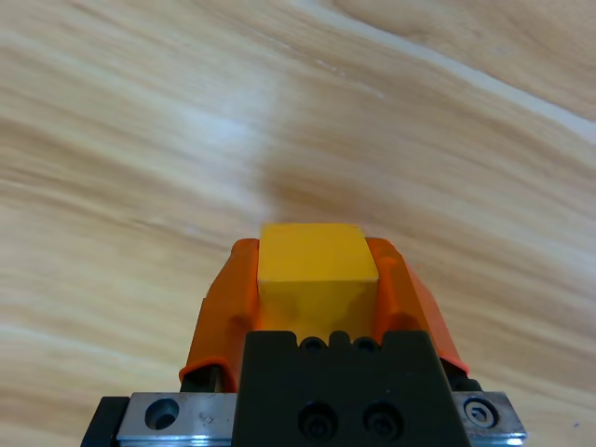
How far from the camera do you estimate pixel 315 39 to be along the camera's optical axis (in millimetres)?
149

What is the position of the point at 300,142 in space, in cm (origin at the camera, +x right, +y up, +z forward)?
(0.1, 4.1, 16.8)

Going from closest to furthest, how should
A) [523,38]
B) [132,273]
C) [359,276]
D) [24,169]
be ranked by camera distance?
[359,276] < [523,38] < [24,169] < [132,273]

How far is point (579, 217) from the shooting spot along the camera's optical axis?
0.19 meters

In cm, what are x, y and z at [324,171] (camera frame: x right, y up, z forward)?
(1.3, 2.8, 17.5)

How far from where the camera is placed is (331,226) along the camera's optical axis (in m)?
0.14

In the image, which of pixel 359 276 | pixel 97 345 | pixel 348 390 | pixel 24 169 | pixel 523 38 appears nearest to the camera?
pixel 348 390

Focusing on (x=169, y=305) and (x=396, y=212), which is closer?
(x=396, y=212)

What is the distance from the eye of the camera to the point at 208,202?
182mm

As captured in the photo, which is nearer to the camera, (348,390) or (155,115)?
(348,390)

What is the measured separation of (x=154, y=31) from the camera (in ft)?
0.48

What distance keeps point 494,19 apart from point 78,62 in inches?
6.82

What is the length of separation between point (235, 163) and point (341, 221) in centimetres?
6.0

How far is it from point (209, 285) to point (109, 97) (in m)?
0.10

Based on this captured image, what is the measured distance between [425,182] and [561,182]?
6.7cm

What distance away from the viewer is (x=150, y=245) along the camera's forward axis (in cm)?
19.2

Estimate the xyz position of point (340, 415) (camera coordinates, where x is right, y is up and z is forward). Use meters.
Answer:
(0.008, -0.033, 0.066)

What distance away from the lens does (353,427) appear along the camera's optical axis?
0.209 ft

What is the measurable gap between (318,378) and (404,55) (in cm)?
13.6

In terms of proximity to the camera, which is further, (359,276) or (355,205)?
(355,205)

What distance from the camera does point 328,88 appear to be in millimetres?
158

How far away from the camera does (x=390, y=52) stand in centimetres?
15.1

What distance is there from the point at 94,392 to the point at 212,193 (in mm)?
169
